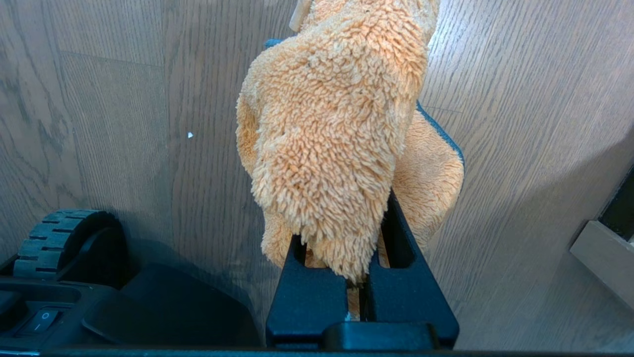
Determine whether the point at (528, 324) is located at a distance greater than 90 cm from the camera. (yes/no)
no
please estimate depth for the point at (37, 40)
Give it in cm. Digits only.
38.8
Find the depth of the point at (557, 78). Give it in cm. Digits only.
37.6
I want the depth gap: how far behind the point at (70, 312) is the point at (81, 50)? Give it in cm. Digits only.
9.6
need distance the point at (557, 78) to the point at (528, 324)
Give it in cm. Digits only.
42.7
